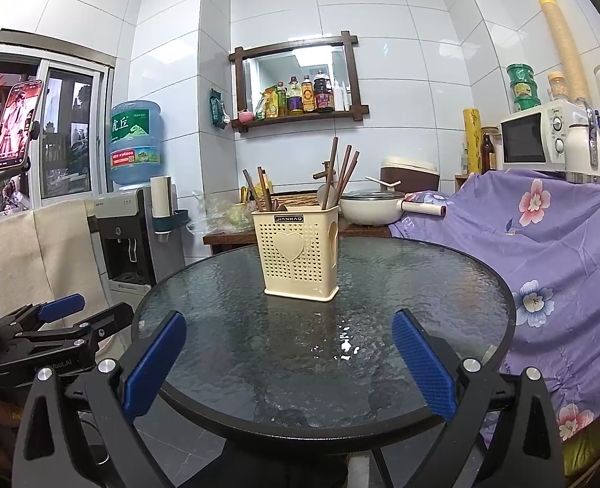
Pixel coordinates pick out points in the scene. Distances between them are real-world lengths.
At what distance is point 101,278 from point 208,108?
100.0 centimetres

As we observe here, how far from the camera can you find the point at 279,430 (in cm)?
18.2

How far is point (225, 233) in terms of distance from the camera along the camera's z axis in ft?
3.59

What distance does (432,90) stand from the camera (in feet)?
3.76

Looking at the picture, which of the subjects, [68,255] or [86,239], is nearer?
[68,255]

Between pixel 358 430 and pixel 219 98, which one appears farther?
pixel 219 98

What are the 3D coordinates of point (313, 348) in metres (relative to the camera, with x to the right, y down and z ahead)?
(0.018, 0.134, 0.313)

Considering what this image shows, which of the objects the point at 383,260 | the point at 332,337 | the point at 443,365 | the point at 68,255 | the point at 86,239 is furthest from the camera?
the point at 86,239

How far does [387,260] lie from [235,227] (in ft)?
2.41

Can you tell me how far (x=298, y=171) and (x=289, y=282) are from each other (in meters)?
1.07

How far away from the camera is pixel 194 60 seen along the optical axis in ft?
3.10

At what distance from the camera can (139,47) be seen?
3.128ft

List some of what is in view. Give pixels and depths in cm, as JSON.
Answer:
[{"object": "white pot", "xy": [371, 207], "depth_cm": 95.5}]

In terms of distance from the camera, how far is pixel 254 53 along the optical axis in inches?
48.10

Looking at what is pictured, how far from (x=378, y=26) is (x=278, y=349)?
171.9cm

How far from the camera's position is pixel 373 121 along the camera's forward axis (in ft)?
4.16

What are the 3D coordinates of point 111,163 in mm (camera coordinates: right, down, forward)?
(-840, -357, 883)

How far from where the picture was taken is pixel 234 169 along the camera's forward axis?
1431mm
